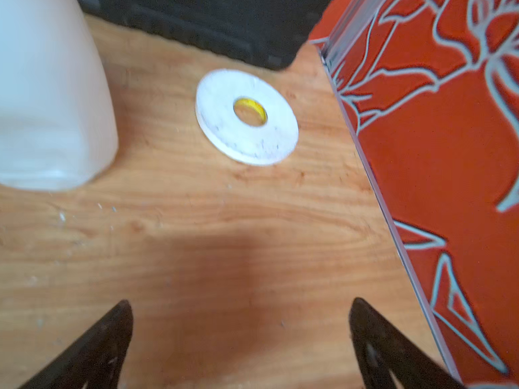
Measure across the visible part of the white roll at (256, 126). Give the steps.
Actual size ≈ 12.2 cm
Opposite edges: (198, 85), (292, 151)
Apparent size = √((292 - 198)² + (151 - 85)²) = 115 px
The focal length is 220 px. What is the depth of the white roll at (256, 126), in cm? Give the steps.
Distance = focal length · actual size / apparent size = 220 · 12.2 / 115 = 23.3 cm
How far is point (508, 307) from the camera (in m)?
0.217
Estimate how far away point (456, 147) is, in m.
0.262
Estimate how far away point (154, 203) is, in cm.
17.6
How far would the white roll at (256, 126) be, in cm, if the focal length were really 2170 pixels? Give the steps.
Distance = focal length · actual size / apparent size = 2170 · 12.2 / 115 = 230.2 cm
